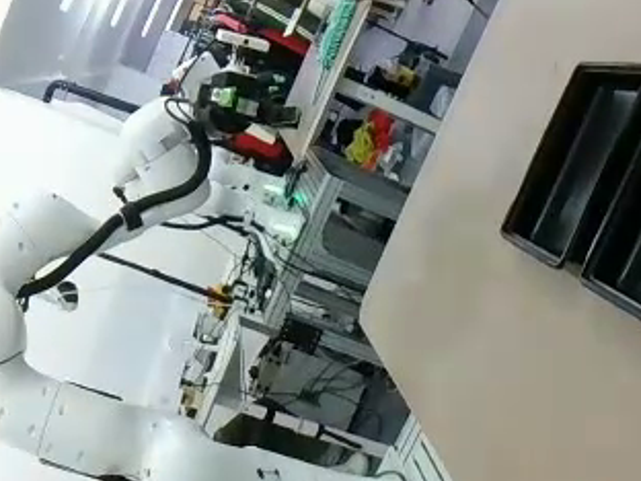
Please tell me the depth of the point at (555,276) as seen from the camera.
646 millimeters
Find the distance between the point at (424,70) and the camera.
3548 millimeters
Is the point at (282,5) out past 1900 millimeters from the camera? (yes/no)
yes
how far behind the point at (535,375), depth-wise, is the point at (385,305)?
439 millimeters
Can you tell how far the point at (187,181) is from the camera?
1108 millimeters
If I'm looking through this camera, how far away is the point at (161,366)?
2702 millimeters
